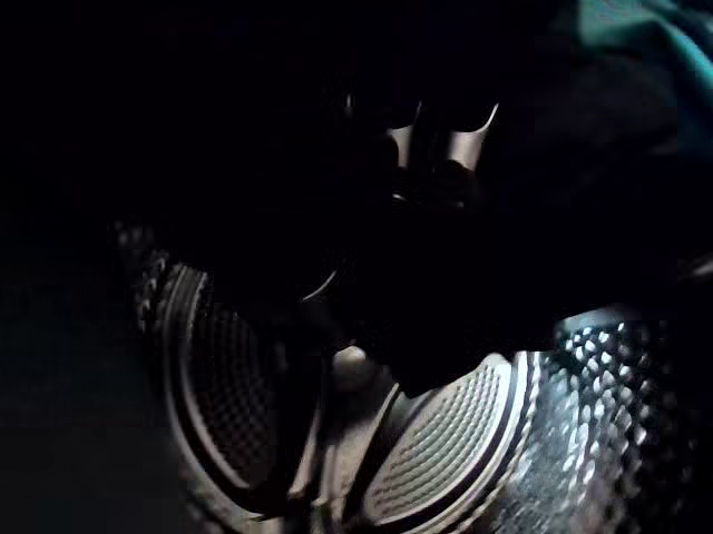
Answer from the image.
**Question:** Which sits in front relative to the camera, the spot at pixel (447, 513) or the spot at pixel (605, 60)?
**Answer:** The spot at pixel (605, 60) is nearer the lens.

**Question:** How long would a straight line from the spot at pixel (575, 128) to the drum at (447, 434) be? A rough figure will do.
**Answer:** About 48 cm apart.

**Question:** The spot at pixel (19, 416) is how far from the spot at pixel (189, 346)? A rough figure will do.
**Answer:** That's roughly 35 cm.

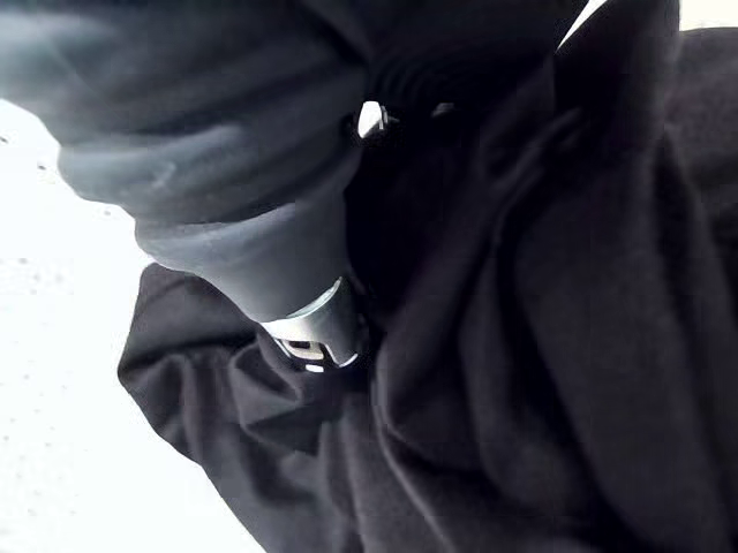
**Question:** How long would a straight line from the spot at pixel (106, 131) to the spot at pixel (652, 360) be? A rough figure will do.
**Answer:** About 10 cm apart.

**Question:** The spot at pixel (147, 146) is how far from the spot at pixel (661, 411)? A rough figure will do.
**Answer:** That's roughly 10 cm.

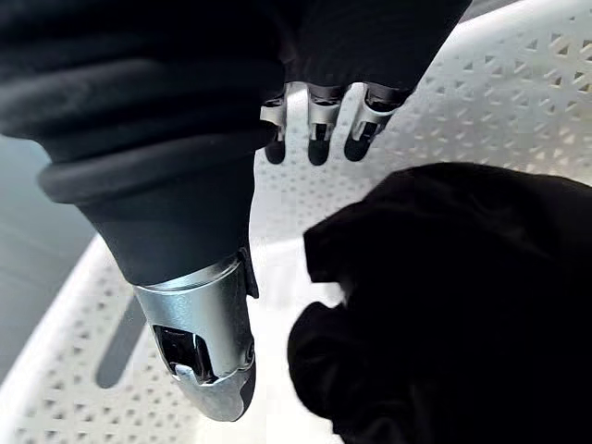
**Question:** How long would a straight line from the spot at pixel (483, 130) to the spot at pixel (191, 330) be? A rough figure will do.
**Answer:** About 20 cm apart.

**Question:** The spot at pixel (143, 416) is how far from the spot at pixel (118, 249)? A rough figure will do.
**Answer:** That's roughly 19 cm.

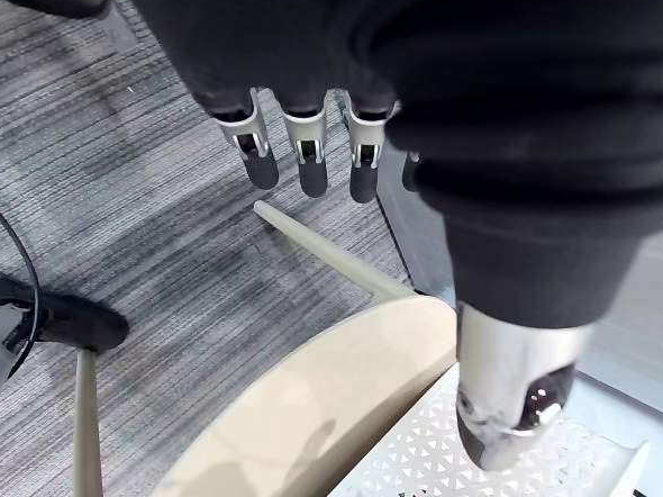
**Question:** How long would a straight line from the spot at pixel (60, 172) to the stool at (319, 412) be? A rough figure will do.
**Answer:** About 49 cm apart.

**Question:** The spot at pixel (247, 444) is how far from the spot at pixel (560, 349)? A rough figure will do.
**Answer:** That's roughly 20 cm.

